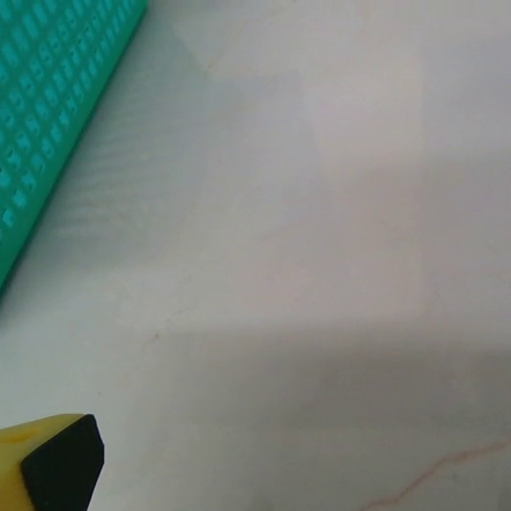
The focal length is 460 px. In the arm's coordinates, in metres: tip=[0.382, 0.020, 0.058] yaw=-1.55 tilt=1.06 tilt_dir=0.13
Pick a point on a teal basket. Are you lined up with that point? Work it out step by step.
Teal basket: pixel (31, 63)
Going straight down, the gripper lands at: (349, 478)
Gap right in the image ≈ -0.131 m
Gap up in the image ≈ 0.165 m
Image right, in the arm's axes = (cos(yaw), sin(yaw)) = (cos(-1.55), sin(-1.55)) = (0.021, -1.000)
Image up, in the arm's axes = (-sin(yaw), cos(yaw)) = (1.000, 0.021)
Move = gap right * image right + gap up * image up = -0.131 * (0.021, -1.000) + 0.165 * (1.000, 0.021) = (0.162, 0.134) m
Goal = tip + move = (0.382, 0.020) + (0.162, 0.134) = (0.544, 0.154) m
Distance to move = sqrt(0.162^2 + 0.134^2) = 0.210 m
Lined up (within 0.02 m)? 0.210 >= 0.02, so no
